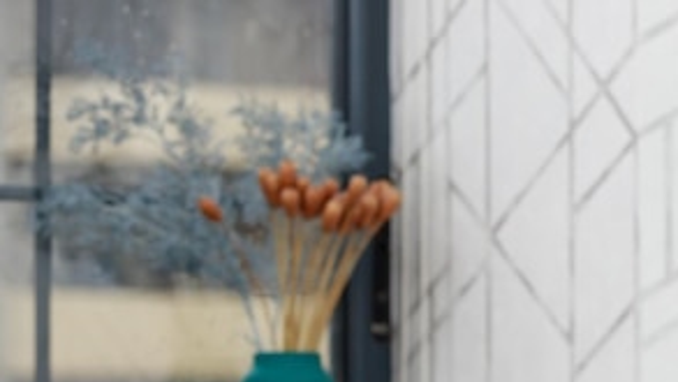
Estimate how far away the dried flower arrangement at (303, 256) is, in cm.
392.1
